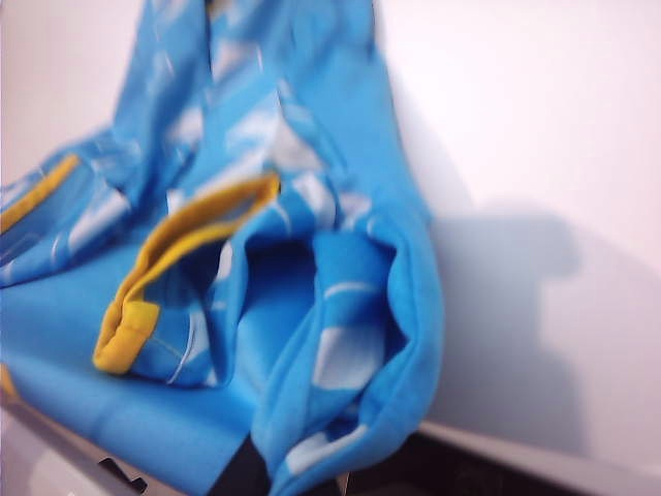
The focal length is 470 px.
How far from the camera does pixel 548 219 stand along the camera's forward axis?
18.5 cm

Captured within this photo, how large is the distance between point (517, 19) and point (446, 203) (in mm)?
83

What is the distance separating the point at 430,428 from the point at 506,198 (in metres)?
0.103

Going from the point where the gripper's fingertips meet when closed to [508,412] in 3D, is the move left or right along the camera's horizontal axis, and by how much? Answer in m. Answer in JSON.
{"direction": "right", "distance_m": 0.077}

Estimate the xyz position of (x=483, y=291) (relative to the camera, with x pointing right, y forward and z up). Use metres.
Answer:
(0.062, 0.197, -0.019)

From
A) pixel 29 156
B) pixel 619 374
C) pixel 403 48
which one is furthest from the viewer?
pixel 29 156

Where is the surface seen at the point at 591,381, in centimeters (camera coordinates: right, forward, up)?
(9.2, 17.0, -4.9)

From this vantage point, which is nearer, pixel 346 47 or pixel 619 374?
pixel 619 374

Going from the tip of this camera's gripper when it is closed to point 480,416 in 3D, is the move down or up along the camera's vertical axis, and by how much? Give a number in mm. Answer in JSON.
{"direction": "down", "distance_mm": 32}

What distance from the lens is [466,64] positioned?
0.214m

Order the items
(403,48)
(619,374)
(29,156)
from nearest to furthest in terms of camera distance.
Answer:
(619,374) → (403,48) → (29,156)

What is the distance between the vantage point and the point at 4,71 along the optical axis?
0.581 meters

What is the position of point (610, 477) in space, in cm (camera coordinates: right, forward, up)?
(9.5, 16.3, -8.0)

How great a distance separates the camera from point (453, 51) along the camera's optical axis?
218 millimetres

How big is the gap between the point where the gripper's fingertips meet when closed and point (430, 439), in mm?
126

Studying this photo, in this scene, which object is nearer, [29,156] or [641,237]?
[641,237]

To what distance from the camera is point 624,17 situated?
6.96 inches

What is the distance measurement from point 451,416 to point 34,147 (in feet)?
1.638

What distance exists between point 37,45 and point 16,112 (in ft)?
0.258

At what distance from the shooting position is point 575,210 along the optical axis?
18.0 cm

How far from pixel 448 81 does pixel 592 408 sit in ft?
0.488

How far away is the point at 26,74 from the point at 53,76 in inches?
3.14

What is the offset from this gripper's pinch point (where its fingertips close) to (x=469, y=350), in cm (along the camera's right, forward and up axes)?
(6.5, 10.2, -0.7)

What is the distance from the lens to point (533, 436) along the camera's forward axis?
7.06 inches

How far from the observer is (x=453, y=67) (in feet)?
0.712

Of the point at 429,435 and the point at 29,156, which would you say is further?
the point at 29,156

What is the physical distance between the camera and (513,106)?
0.199m
